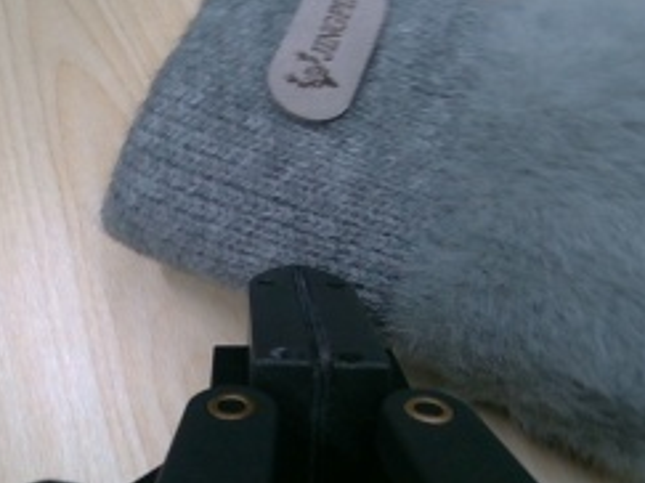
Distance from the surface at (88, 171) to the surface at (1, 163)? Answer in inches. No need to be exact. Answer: The surface at (1, 163) and the surface at (88, 171) are 1 inch apart.
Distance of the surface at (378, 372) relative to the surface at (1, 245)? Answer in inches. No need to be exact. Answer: A straight line from the surface at (1, 245) to the surface at (378, 372) would be 4 inches long.
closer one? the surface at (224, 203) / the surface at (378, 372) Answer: Comparing the surface at (224, 203) and the surface at (378, 372), the smaller distance from the camera belongs to the surface at (378, 372).
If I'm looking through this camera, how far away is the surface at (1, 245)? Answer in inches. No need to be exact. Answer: Along the camera's viewing axis, the surface at (1, 245) is 5 inches out.
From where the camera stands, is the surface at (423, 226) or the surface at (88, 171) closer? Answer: Of the two, the surface at (423, 226) and the surface at (88, 171), the one nearest the camera is the surface at (423, 226).
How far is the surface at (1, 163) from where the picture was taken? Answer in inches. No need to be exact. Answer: The distance between the camera and the surface at (1, 163) comes out to 6 inches.
